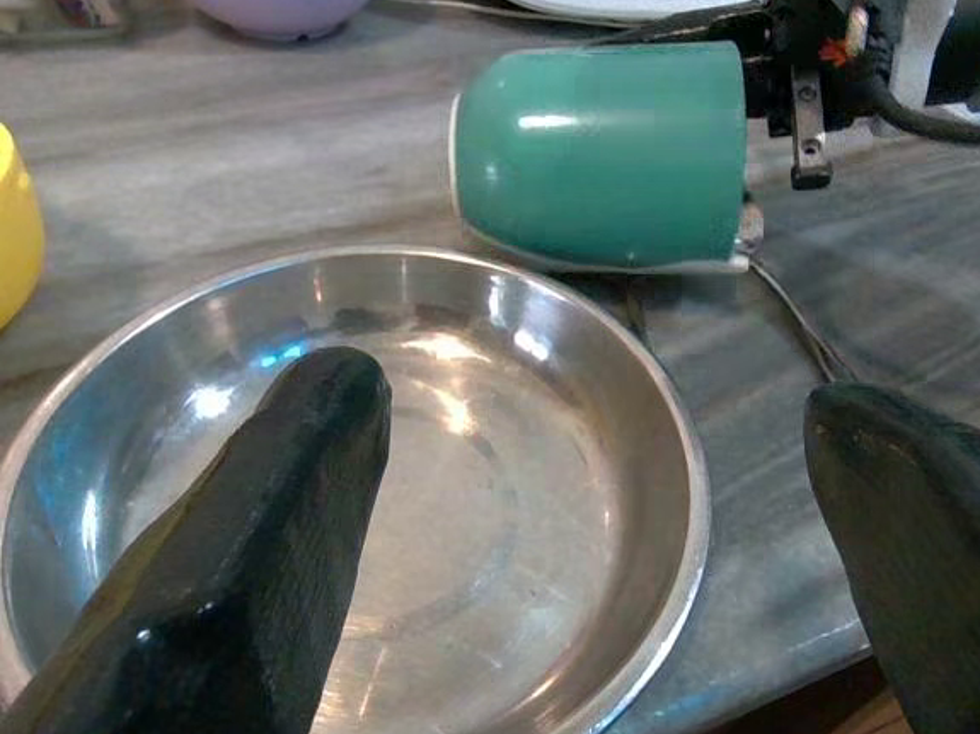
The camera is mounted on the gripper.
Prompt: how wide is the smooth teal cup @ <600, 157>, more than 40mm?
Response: yes

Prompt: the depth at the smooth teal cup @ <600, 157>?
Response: Depth: 0.218m.

